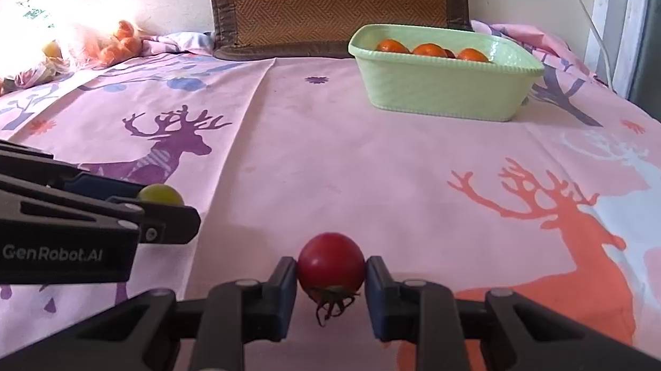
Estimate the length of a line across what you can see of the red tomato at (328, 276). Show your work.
Real span ≈ 2.4 cm
Edge pixels: (302, 289), (364, 259)
Apparent span = sqrt((364 - 302)^2 + (289 - 259)^2) = 69 px
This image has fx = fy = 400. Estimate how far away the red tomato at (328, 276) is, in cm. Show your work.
Depth = focal length * real span / apparent span = 400 * 2.4 / 69 = 13.9 cm
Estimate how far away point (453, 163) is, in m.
0.26
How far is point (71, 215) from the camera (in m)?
0.10
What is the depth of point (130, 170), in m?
0.25
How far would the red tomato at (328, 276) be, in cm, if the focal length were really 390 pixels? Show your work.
Depth = focal length * real span / apparent span = 390 * 2.4 / 69 = 13.6 cm
